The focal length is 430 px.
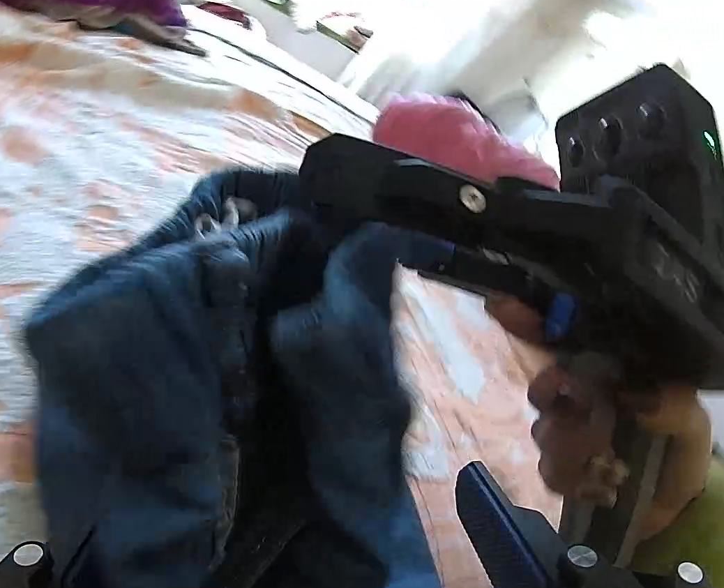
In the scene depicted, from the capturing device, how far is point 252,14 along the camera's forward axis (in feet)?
7.57

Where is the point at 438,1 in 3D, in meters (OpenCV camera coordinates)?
(0.619, -2.142, 2.552)

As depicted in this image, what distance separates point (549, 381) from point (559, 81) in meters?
3.65

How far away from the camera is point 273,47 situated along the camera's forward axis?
1.50 meters

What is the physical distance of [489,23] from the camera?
276.8 centimetres

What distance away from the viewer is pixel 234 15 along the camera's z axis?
208.8 centimetres

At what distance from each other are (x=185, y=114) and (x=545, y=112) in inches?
129.29

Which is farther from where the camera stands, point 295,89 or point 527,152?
point 295,89

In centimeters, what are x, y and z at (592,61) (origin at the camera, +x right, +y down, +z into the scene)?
(189.0, -191.2, 271.3)

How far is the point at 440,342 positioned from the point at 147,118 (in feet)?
1.40

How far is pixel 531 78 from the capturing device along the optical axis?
314.7 centimetres

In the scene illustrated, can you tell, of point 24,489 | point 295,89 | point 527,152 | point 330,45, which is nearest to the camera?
point 24,489

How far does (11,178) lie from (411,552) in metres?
0.37

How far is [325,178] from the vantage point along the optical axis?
9.7cm

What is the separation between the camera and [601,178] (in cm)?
16.4

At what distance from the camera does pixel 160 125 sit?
1.411 ft

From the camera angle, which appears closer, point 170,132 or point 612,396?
point 612,396

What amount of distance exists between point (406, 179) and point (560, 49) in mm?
3917

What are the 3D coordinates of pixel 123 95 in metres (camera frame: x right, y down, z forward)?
(-0.275, -0.253, 0.422)

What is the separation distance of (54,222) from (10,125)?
0.475 ft

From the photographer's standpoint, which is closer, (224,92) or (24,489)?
(24,489)

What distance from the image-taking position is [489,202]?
95 mm

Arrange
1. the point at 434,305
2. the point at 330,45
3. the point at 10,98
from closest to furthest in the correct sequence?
1. the point at 10,98
2. the point at 434,305
3. the point at 330,45
